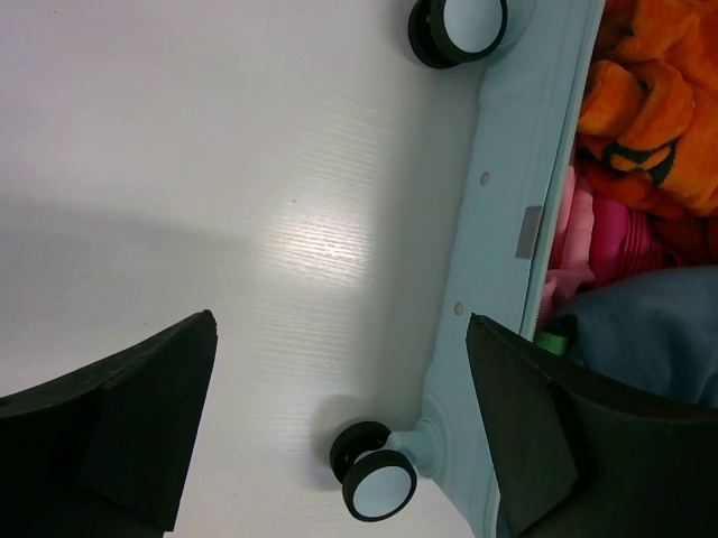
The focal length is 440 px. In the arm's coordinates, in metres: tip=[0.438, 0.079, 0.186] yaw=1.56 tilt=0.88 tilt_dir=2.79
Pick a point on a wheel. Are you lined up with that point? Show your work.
Wheel: pixel (379, 482)
Going straight down, the gripper lands at: (261, 283)
Offset right in the image ≈ 0.074 m
Offset up in the image ≈ -0.140 m
Image right, in the arm's axes = (cos(yaw), sin(yaw)) = (cos(1.56), sin(1.56)) = (0.011, 1.000)
Image up, in the arm's axes = (-sin(yaw), cos(yaw)) = (-1.000, 0.011)
Move = offset right · image right + offset up · image up = 0.074 · (0.011, 1.000) + (-0.140) · (-1.000, 0.011) = (0.141, 0.072) m
Goal = tip + move = (0.438, 0.079) + (0.141, 0.072) = (0.579, 0.151) m
Length of the move = √(0.141² + 0.072²) = 0.158 m
Lined up (within 0.02 m)? 0.158 ≥ 0.02, so no
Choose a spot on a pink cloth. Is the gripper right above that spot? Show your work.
Pink cloth: pixel (626, 247)
Going straight down, the gripper lands at: (261, 283)
Offset right in the image ≈ 0.276 m
Offset up in the image ≈ 0.024 m
Image right, in the arm's axes = (cos(yaw), sin(yaw)) = (cos(1.56), sin(1.56)) = (0.011, 1.000)
Image up, in the arm's axes = (-sin(yaw), cos(yaw)) = (-1.000, 0.011)
Move = offset right · image right + offset up · image up = 0.276 · (0.011, 1.000) + 0.024 · (-1.000, 0.011) = (-0.021, 0.276) m
Goal = tip + move = (0.438, 0.079) + (-0.021, 0.276) = (0.417, 0.355) m
Length of the move = √((-0.021)² + 0.276²) = 0.277 m
Lined up (within 0.02 m)? 0.277 ≥ 0.02, so no
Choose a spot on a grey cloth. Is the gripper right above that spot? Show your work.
Grey cloth: pixel (644, 331)
Going straight down, the gripper lands at: (261, 283)
Offset right in the image ≈ 0.213 m
Offset up in the image ≈ -0.028 m
Image right, in the arm's axes = (cos(yaw), sin(yaw)) = (cos(1.56), sin(1.56)) = (0.011, 1.000)
Image up, in the arm's axes = (-sin(yaw), cos(yaw)) = (-1.000, 0.011)
Move = offset right · image right + offset up · image up = 0.213 · (0.011, 1.000) + (-0.028) · (-1.000, 0.011) = (0.030, 0.213) m
Goal = tip + move = (0.438, 0.079) + (0.030, 0.213) = (0.468, 0.292) m
Length of the move = √(0.030² + 0.213²) = 0.215 m
Lined up (within 0.02 m)? 0.215 ≥ 0.02, so no
